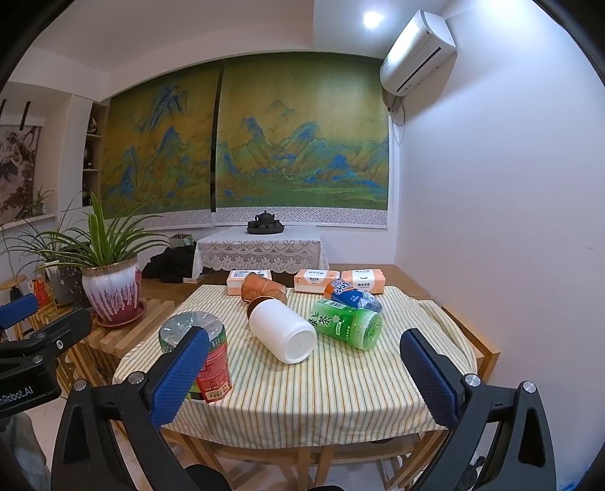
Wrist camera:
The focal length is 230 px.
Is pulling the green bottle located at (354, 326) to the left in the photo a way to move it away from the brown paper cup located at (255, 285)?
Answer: No.
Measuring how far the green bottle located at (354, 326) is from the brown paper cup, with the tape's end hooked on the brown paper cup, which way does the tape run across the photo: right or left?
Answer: Right.
